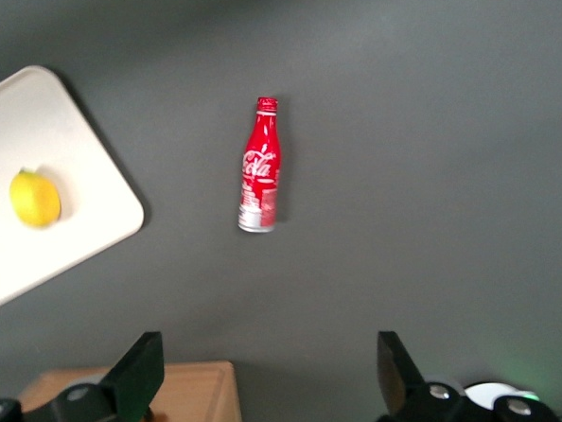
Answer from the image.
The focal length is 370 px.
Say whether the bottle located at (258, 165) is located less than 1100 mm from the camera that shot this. yep
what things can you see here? coke bottle, lemon, white tray, wooden board or box, gripper fingers, part of a white object
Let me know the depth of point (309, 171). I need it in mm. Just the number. 521
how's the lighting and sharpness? a bit dim, soft shadows, slightly blurry
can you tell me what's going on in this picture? a robot gripper is over a grey surface with a red coca-cola bottle lying on it, a yellow lemon on a white tray to the left, and a wooden item at the bottom.
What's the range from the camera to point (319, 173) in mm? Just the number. 522
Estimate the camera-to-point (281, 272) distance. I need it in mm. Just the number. 560
